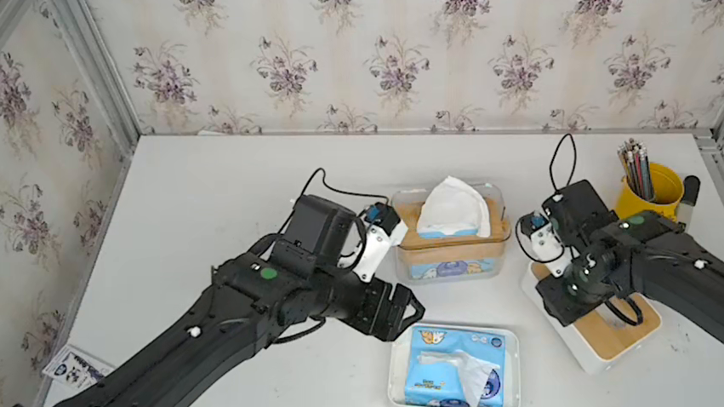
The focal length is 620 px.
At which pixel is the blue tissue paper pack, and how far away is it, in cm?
(453, 207), 98.4 cm
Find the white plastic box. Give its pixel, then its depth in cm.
(439, 368), 84.9 cm
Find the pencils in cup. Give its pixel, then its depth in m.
(634, 158), 0.969 m
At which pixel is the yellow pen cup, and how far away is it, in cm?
(666, 189), 101.8 cm
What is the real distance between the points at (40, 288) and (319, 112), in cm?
56.7
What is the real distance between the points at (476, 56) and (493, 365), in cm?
57.7
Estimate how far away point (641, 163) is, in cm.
97.7
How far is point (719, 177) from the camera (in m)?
1.194
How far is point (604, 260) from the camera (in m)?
0.639
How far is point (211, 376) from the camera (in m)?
0.518
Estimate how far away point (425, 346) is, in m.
0.874
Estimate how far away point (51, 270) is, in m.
0.997
